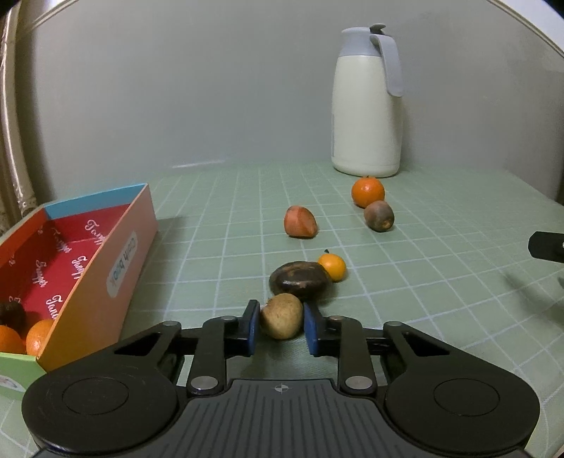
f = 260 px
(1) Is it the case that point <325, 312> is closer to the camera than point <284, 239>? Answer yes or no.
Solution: Yes.
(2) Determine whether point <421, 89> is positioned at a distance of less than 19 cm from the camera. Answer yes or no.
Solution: No.
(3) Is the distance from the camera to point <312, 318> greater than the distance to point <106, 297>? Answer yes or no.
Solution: No.
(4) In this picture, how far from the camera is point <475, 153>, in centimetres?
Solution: 51.9 cm.
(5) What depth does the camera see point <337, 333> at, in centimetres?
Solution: 10.0 cm.
